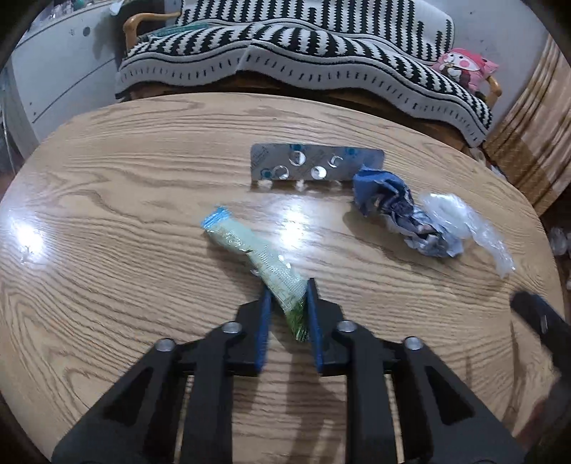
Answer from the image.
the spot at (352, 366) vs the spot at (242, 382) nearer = the spot at (352, 366)
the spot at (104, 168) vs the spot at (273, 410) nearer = the spot at (273, 410)
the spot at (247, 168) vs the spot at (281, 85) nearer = the spot at (247, 168)
